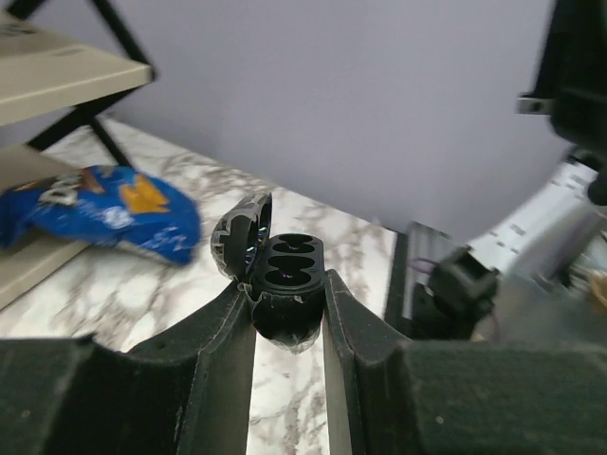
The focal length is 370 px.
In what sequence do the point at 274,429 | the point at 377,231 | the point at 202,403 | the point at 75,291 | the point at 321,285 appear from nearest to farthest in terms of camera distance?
the point at 202,403
the point at 321,285
the point at 274,429
the point at 75,291
the point at 377,231

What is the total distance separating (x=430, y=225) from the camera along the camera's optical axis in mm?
811

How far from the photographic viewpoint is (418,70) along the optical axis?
0.657m

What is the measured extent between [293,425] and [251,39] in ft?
2.154

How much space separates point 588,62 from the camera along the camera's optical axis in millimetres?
191

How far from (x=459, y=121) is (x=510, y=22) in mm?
169

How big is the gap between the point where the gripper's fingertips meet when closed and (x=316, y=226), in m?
0.576

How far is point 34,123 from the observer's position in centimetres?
65.2

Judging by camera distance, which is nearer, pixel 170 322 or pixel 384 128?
pixel 170 322

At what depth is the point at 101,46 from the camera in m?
0.756

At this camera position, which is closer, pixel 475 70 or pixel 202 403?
pixel 202 403

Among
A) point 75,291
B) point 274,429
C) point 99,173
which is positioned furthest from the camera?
point 99,173

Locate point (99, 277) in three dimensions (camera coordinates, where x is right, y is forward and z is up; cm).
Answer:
(-27.6, 49.1, -6.0)

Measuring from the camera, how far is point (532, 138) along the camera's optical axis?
0.668 metres

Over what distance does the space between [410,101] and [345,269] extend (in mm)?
335

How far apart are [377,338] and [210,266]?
0.509m

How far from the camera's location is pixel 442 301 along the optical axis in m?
0.508

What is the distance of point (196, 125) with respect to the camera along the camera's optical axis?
32.63 inches

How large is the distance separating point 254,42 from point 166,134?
30.6 cm

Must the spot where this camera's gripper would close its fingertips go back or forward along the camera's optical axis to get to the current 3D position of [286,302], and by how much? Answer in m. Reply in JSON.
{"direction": "back", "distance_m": 0.040}

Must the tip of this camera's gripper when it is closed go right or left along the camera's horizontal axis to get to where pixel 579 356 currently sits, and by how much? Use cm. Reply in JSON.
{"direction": "right", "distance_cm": 3.1}

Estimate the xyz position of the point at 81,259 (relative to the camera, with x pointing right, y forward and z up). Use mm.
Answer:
(-309, 506, -37)

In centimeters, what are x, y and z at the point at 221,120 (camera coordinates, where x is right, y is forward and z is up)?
(-18.4, 80.8, 24.2)

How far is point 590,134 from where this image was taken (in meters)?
0.187

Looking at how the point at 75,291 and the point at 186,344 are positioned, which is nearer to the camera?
the point at 186,344

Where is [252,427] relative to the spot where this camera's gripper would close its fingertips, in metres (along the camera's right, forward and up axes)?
(-0.051, 0.247, -0.191)

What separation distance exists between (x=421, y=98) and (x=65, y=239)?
0.621 meters
